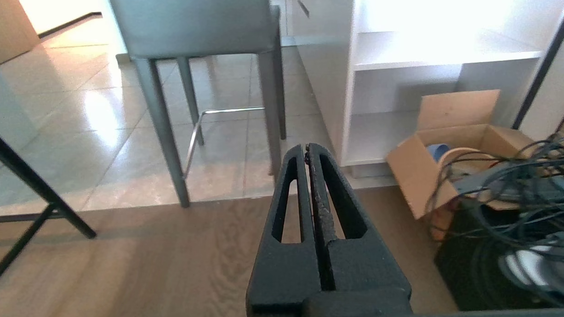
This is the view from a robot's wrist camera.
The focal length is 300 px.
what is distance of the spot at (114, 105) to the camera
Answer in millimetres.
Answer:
about 1810 millimetres
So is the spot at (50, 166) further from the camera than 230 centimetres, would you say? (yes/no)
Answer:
no
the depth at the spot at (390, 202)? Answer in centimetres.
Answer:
about 102.5 centimetres
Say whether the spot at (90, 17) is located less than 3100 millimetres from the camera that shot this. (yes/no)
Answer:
no
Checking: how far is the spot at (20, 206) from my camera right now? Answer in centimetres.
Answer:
about 112.4 centimetres
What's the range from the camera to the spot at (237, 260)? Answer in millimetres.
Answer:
about 874 millimetres
